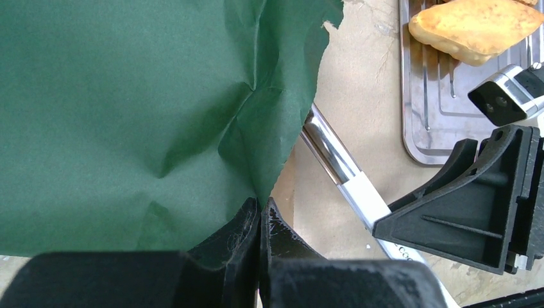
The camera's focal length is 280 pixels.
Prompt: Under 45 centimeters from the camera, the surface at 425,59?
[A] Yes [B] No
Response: [A]

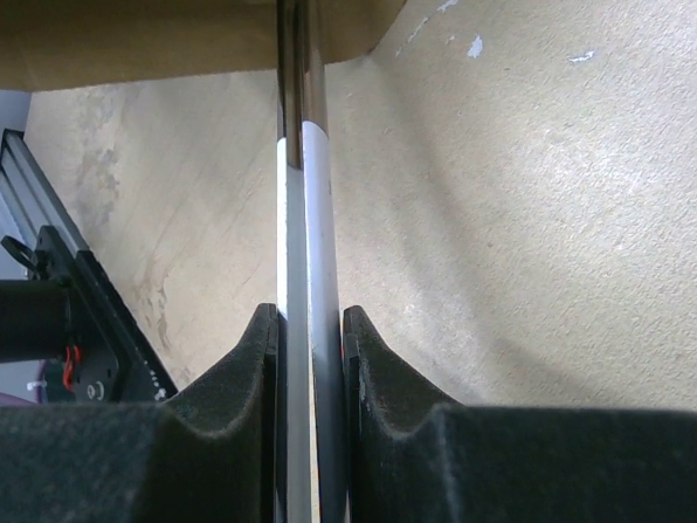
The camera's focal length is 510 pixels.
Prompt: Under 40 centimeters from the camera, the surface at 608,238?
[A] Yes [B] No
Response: [A]

